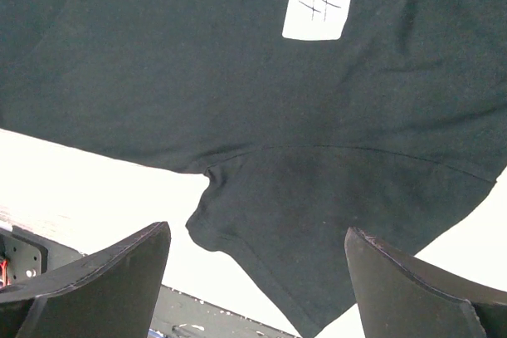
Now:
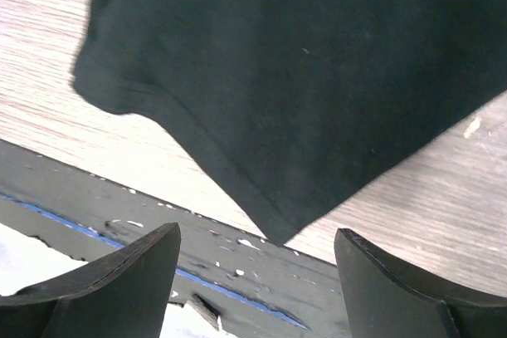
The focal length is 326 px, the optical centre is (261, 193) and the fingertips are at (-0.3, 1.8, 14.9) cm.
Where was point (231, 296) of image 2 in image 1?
out of view
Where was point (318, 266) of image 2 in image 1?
out of view
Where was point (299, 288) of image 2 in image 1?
out of view
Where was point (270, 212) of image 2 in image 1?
[302, 316]
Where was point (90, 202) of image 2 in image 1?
[165, 310]
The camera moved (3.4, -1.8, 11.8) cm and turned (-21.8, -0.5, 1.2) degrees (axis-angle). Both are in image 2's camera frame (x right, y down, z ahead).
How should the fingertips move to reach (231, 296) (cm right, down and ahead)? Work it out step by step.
Same point in image 1: out of view, so can't triangulate
Depth ≈ 24.2 cm
Right of the camera = (x - centre x) * depth / focal length = (231 - 261) * 24.2 / 326 = -2.2 cm
Down from the camera = (y - centre y) * depth / focal length = (296 - 193) * 24.2 / 326 = 7.6 cm
Offset = (right, down, depth) - fingertips = (-2.2, 7.6, 24.2) - (-0.3, 1.8, 14.9) = (-1.9, 5.8, 9.3) cm
If I closed now, would that point be between the fingertips? no
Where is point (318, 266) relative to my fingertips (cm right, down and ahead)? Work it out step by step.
Same point in image 1: out of view, so can't triangulate
Depth ≈ 19.8 cm
Right of the camera = (x - centre x) * depth / focal length = (318 - 261) * 19.8 / 326 = 3.5 cm
Down from the camera = (y - centre y) * depth / focal length = (266 - 193) * 19.8 / 326 = 4.4 cm
Offset = (right, down, depth) - fingertips = (3.5, 4.4, 19.8) - (-0.3, 1.8, 14.9) = (3.8, 2.6, 4.9) cm
If I closed now, would that point be between the fingertips? no
